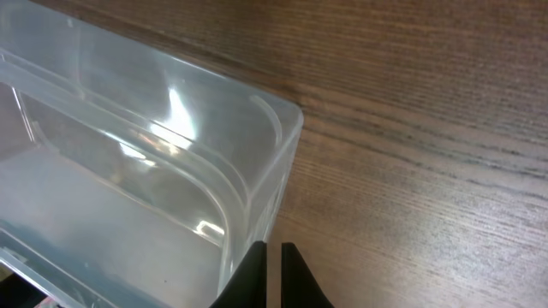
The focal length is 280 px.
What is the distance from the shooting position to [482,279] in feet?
0.550

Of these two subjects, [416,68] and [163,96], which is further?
[163,96]

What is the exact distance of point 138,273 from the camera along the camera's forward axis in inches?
14.17

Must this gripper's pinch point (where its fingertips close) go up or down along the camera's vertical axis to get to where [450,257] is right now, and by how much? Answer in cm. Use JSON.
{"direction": "down", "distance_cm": 2.9}

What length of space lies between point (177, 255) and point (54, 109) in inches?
7.58

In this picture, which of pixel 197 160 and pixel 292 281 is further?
pixel 197 160

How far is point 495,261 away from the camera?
15.9 cm

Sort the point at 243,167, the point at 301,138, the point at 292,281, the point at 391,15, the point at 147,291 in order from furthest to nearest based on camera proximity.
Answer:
the point at 147,291 → the point at 243,167 → the point at 301,138 → the point at 391,15 → the point at 292,281

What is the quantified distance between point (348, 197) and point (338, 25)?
103mm

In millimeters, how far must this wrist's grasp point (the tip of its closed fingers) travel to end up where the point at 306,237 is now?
123

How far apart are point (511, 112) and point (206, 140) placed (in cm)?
17.9

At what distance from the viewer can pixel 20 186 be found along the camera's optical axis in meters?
0.392

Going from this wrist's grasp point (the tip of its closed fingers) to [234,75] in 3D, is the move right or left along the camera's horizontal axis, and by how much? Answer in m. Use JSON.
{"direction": "left", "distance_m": 0.023}

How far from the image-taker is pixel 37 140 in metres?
0.313

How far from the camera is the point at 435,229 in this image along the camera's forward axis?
0.166 meters

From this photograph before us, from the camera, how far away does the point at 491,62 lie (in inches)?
4.77

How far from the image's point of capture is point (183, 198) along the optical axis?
25.0 centimetres

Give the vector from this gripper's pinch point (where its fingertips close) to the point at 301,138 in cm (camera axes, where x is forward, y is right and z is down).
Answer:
(8.0, 1.9, -4.4)

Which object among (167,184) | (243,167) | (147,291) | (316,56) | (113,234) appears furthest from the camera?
(147,291)

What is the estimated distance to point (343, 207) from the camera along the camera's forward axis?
185 mm

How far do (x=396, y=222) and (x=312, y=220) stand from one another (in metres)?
0.056

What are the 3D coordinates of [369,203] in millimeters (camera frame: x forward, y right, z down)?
(176, 62, 32)

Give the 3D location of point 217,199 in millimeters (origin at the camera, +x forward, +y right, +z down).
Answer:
(231, -45, 39)

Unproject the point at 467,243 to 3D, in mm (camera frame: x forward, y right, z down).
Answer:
(161, 115, 53)

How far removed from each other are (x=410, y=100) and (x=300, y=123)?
2.41 inches

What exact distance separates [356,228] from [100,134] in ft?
0.785

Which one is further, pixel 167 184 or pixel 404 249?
pixel 167 184
